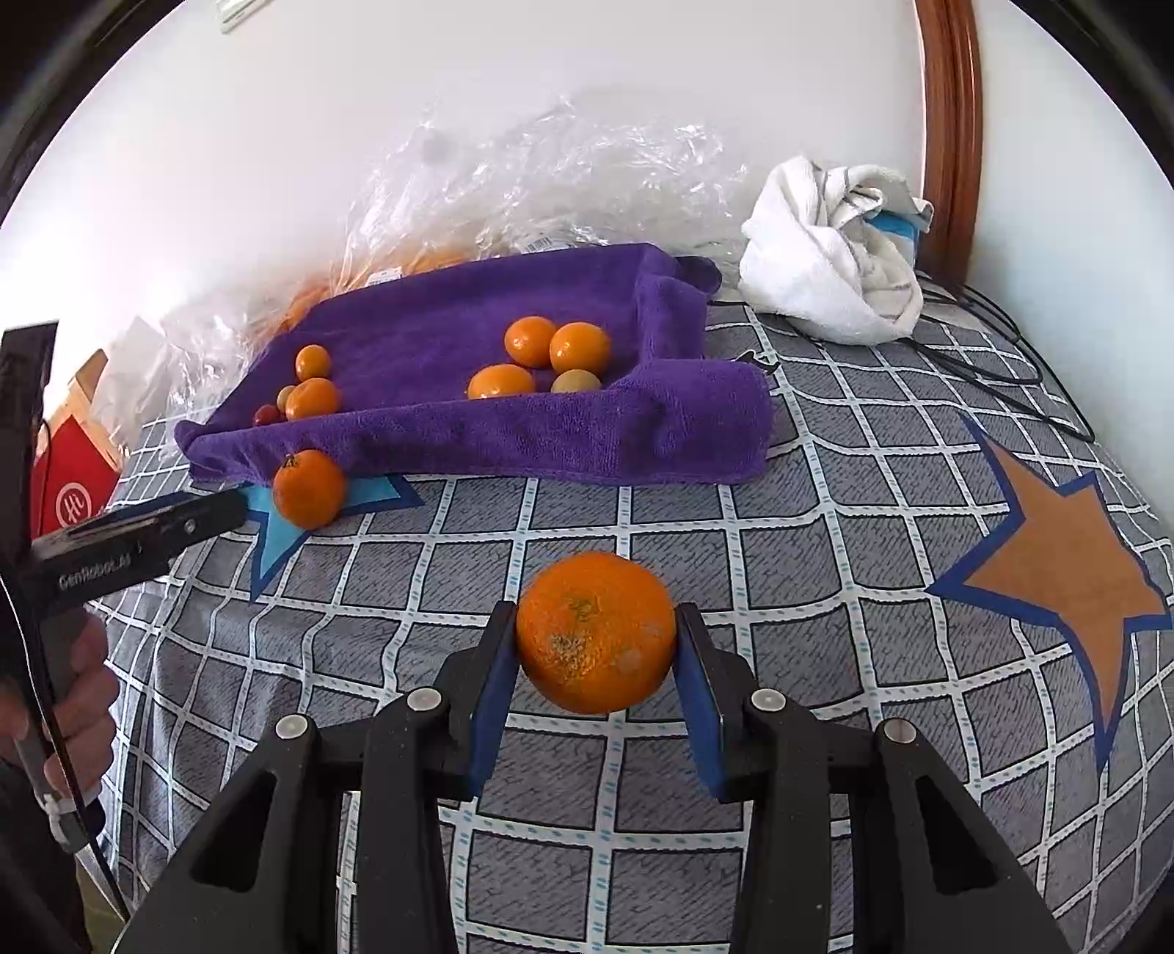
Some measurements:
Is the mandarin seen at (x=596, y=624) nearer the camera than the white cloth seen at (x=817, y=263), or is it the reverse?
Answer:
The mandarin
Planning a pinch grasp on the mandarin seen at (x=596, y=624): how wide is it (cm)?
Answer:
About 4 cm
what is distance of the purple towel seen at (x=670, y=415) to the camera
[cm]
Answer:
About 18 cm
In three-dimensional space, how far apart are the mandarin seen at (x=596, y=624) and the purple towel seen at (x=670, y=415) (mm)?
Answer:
About 105 mm
